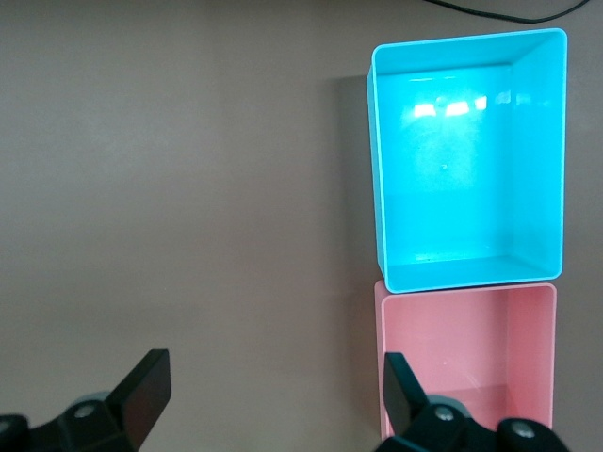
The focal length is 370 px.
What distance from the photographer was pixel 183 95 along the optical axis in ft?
1.815

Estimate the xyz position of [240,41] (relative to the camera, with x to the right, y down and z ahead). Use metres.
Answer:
(-0.094, -0.278, 0.542)

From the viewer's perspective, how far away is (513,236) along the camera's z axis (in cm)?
58.0

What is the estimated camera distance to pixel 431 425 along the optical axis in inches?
3.94

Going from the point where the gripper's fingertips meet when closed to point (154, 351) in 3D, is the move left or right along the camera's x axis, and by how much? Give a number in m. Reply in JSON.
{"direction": "left", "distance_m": 0.049}

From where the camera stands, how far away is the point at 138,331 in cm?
60.7

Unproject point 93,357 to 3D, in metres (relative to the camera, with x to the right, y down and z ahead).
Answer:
(-0.357, 0.221, 0.614)

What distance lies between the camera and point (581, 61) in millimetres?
545

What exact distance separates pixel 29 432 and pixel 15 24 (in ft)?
2.180

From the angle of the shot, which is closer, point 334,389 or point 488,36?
point 488,36

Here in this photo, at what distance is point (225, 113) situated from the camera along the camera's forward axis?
1.828 feet

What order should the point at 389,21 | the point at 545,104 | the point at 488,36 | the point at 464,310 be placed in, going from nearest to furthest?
the point at 488,36 < the point at 545,104 < the point at 389,21 < the point at 464,310

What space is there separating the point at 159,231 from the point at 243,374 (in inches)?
10.94

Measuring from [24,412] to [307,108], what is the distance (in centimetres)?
70.6

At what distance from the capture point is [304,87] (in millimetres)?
552

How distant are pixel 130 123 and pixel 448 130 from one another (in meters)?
0.490

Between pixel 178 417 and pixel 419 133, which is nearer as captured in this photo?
pixel 419 133

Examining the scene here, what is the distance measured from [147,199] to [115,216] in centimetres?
6.0

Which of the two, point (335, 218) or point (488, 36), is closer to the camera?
point (488, 36)

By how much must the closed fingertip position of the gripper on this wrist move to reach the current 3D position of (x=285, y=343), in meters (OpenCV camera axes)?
(-0.021, 0.134, 0.446)

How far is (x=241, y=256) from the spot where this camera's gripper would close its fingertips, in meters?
0.434

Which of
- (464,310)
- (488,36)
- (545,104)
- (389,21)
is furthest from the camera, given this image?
(464,310)

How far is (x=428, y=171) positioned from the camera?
56.9 cm

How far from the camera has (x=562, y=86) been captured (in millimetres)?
456

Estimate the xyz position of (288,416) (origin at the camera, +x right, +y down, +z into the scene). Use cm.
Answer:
(-2.6, 32.9, 62.9)

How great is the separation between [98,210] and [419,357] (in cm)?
57.8

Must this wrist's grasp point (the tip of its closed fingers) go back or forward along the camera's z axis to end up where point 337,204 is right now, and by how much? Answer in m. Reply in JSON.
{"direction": "forward", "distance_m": 0.413}
